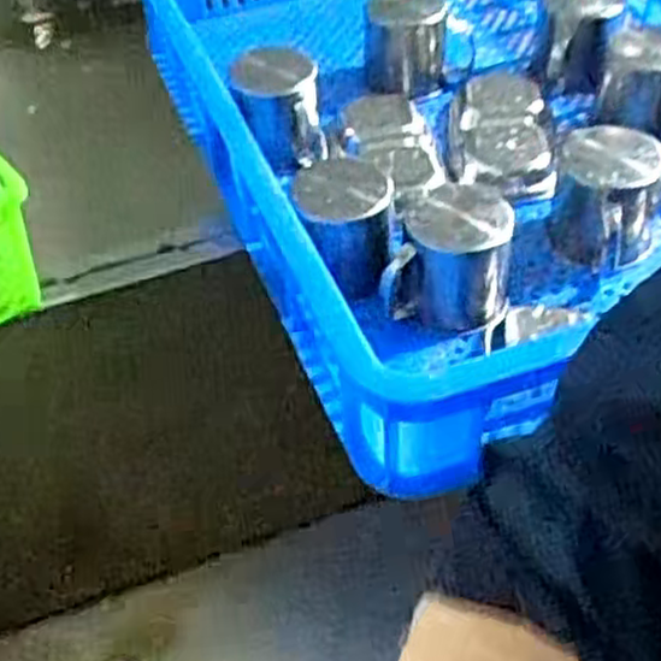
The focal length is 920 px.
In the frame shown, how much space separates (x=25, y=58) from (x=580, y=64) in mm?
1145

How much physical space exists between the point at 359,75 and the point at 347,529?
44.4 cm

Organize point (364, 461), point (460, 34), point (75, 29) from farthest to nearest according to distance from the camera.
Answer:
point (75, 29) > point (460, 34) > point (364, 461)

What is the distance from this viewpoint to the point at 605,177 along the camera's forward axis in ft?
1.946

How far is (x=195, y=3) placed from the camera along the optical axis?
2.760 feet

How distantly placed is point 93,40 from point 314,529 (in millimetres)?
910

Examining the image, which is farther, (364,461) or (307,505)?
(307,505)

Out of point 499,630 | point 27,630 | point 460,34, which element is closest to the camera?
point 499,630

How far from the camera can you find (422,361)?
0.578 meters

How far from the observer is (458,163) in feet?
2.298

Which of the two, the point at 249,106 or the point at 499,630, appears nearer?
the point at 499,630

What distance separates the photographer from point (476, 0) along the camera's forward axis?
0.896 meters

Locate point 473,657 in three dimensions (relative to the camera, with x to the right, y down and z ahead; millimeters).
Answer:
(51, 117, 328)

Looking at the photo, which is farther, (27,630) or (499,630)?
(27,630)

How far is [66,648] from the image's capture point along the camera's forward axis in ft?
2.800

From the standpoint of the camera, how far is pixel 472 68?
801mm

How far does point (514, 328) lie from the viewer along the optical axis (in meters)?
0.577

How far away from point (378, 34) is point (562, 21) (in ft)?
0.495

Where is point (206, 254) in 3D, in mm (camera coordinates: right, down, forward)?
(-91, -56, 679)

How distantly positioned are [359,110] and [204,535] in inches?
17.35

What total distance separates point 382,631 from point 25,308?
477 mm

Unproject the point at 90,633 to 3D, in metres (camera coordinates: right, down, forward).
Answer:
(-0.226, 0.287, 0.865)

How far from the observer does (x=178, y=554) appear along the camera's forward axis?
902 millimetres
